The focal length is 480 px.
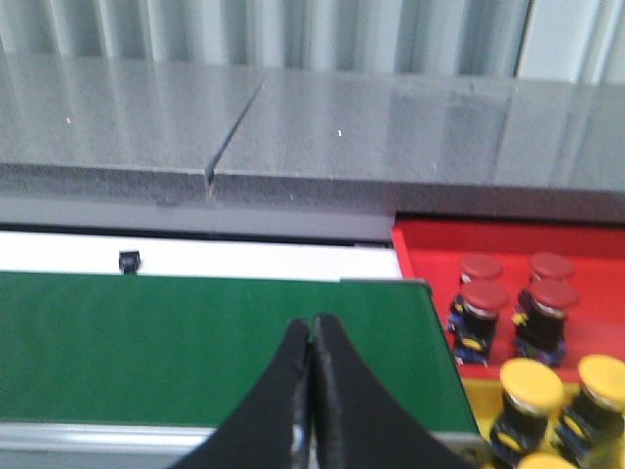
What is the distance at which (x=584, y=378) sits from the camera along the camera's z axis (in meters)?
0.32

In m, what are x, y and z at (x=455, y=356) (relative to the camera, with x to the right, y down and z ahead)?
(0.123, 0.112, 0.407)

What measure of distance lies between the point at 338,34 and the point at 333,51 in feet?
0.12

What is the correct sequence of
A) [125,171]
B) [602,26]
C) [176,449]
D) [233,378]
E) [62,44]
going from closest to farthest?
[176,449]
[233,378]
[125,171]
[602,26]
[62,44]

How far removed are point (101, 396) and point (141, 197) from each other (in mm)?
306

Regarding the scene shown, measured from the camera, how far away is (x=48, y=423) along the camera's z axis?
11.05 inches

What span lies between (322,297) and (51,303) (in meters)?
0.21

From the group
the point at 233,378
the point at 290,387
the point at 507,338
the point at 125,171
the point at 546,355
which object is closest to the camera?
the point at 290,387

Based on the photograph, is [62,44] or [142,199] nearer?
[142,199]

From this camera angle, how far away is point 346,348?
95 mm

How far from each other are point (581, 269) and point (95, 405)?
520 millimetres

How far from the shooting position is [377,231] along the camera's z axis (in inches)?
23.32

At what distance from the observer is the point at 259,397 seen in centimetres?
7.8

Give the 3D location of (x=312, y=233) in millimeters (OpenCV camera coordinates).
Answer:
(4, 12, 597)

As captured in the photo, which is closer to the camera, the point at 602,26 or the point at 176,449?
the point at 176,449

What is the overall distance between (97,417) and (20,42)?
1.13 m

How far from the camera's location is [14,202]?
0.58 meters

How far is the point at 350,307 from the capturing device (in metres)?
0.38

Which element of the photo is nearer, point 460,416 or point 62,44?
point 460,416

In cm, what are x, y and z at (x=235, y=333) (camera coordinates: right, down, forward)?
(-5.4, 8.0, 35.0)

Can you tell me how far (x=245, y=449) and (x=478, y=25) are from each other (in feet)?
3.80

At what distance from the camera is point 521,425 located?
0.31 metres

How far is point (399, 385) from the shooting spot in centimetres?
31.3
